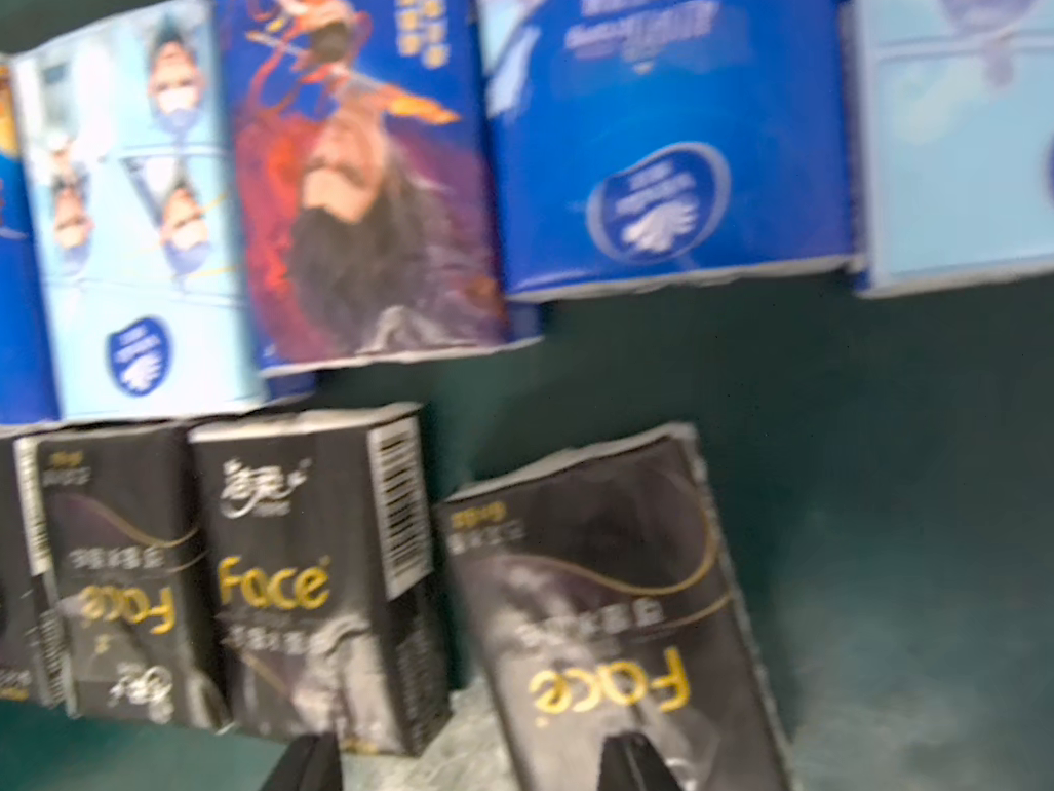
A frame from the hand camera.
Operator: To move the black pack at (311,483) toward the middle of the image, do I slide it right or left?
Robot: right
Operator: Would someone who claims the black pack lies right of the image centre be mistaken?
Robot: yes
